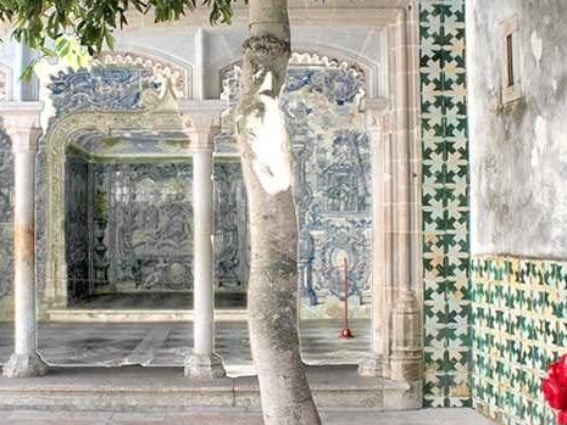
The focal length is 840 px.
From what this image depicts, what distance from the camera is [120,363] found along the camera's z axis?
774 cm

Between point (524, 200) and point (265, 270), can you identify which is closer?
point (265, 270)

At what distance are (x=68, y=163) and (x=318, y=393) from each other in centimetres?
753

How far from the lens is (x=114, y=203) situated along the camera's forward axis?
14.4 m

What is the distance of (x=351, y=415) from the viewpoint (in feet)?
20.6

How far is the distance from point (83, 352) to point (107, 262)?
5.97 m

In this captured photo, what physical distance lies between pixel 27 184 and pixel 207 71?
1.79 meters

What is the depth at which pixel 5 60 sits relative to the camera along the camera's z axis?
6.88 metres

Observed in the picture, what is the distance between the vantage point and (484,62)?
6316mm

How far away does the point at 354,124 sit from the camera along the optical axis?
38.1ft

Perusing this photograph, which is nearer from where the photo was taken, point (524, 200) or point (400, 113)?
point (524, 200)

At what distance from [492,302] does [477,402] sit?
33.9 inches

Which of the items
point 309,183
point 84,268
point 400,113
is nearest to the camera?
point 400,113

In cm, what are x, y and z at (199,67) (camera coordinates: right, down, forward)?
(-69, -119, 687)

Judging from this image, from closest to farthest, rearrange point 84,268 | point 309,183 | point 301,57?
point 301,57, point 309,183, point 84,268

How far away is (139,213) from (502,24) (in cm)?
945

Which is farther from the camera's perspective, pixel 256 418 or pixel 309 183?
pixel 309 183

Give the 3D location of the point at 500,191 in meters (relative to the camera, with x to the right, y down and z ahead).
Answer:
(1.52, -0.15, 6.02)

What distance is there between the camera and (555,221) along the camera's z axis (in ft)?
17.0

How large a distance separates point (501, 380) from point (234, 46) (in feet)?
10.9

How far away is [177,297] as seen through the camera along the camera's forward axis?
44.0 feet

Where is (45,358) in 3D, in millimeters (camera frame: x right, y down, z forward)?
(-2281, 1404, 7999)

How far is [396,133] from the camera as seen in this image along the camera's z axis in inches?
264
